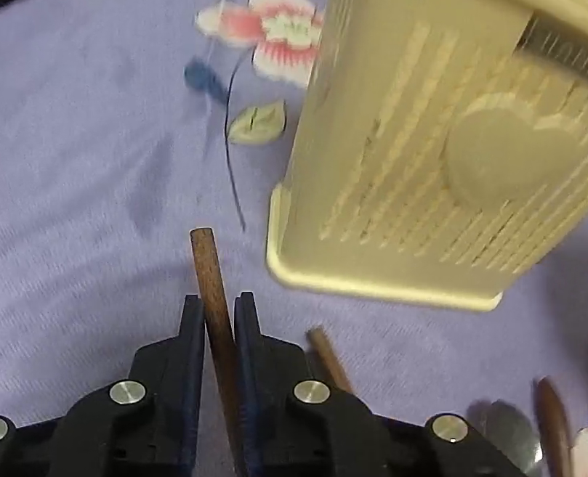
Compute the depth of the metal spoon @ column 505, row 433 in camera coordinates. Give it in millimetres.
171 millimetres from the camera.
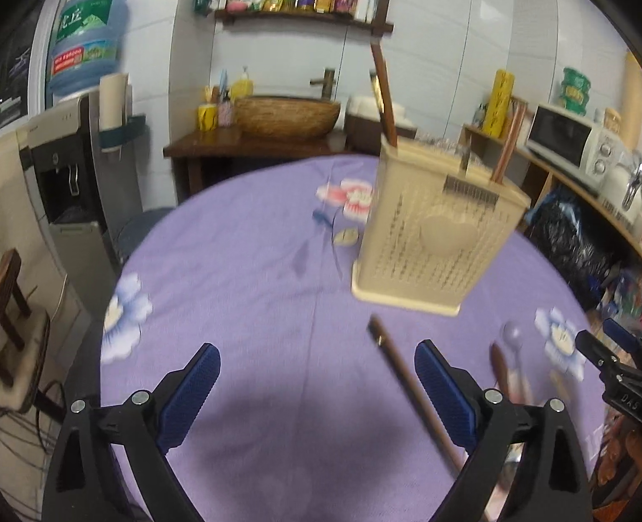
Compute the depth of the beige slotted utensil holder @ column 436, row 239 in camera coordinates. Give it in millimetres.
209 millimetres from the camera.
